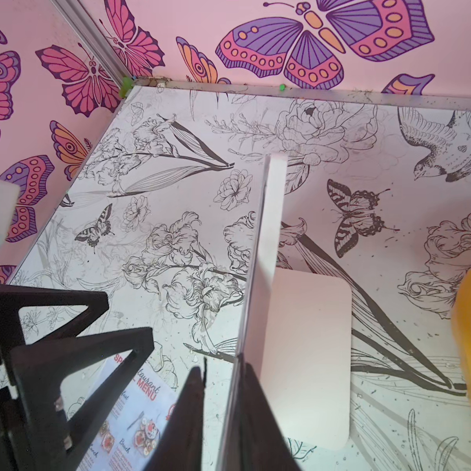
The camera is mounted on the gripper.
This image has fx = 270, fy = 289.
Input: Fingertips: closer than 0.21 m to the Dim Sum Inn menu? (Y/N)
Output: N
